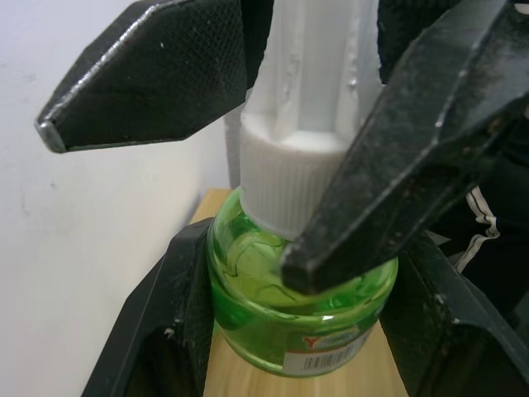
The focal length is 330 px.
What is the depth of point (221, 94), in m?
0.070
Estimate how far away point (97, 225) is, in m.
0.294
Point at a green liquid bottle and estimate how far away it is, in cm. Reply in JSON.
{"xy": [302, 310], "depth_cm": 6.1}
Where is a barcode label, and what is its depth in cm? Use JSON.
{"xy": [326, 355], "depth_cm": 6.8}
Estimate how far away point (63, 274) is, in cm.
25.2
